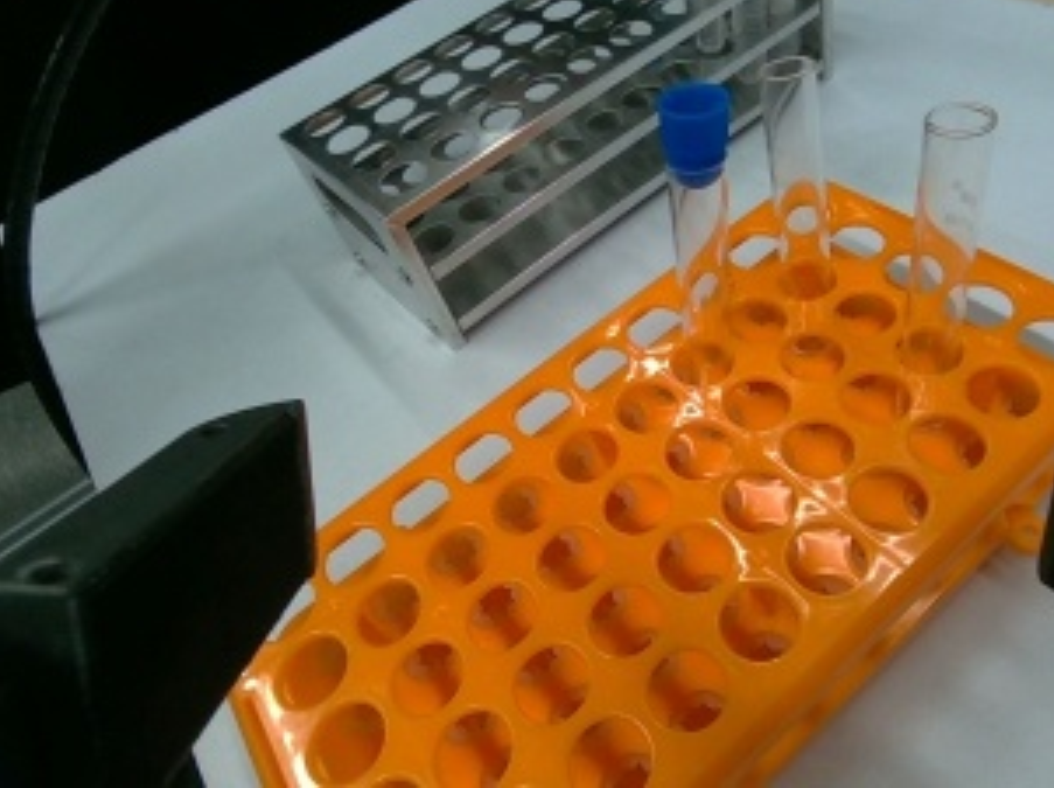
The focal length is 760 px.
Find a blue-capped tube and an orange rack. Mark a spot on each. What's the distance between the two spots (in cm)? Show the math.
Blue-capped tube: pixel (695, 106), depth ≈ 17.3 cm
Orange rack: pixel (628, 583), depth ≈ 18.8 cm
Difference across the image ≈ 11.3 cm
Depth difference = 18.8 − 17.3 = 1.5 cm
Straight-line distance = √(difference across the image² + depth difference²) = √(11.3² + 1.5²) = 11.4 cm
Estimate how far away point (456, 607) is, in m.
0.193
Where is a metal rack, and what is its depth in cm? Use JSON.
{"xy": [481, 155], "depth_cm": 28.5}
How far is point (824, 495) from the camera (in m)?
0.190
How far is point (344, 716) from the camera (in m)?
0.183
